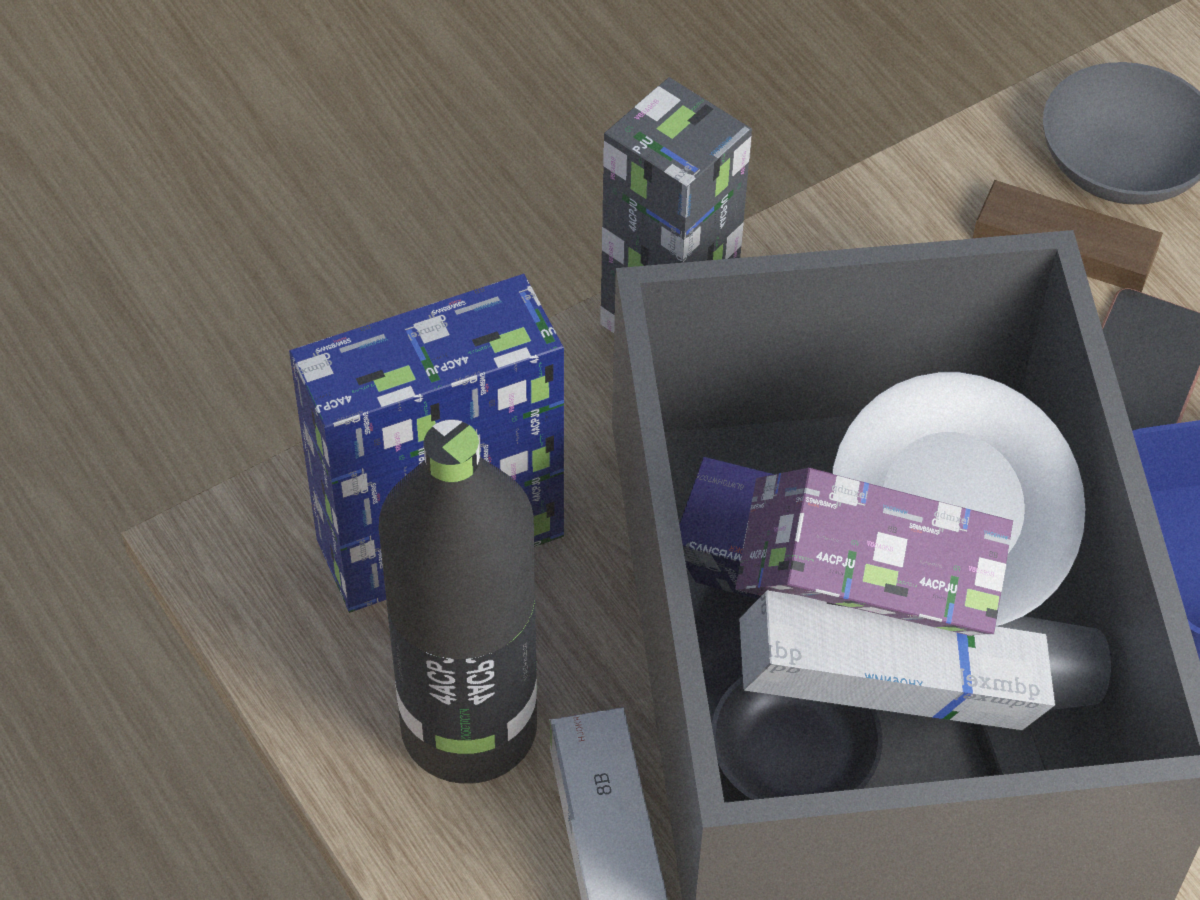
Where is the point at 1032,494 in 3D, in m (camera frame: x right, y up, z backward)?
(0.270, -0.028, -1.572)

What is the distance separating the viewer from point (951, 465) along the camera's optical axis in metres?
1.571

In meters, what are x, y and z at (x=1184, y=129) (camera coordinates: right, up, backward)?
(0.441, 0.242, -1.898)

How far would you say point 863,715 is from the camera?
5.252 ft

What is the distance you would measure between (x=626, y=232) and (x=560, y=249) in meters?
1.281

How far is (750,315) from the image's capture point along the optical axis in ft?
5.416

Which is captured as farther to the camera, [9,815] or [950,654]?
[9,815]

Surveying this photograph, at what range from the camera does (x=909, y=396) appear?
1.567m

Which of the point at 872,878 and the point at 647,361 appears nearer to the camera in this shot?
the point at 872,878

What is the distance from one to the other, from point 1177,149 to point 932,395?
44.2 centimetres

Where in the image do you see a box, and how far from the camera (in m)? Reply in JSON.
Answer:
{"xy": [875, 550], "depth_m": 1.439}

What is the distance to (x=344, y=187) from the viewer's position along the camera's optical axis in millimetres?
3029

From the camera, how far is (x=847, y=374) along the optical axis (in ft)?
5.634

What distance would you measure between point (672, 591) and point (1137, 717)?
30.5 centimetres

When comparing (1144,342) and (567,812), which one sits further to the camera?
(1144,342)

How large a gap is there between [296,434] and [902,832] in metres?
1.504

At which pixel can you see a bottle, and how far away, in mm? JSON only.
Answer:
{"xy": [461, 610], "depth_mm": 1421}

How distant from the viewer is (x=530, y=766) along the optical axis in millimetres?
1600

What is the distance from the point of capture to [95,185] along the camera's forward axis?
302.6cm
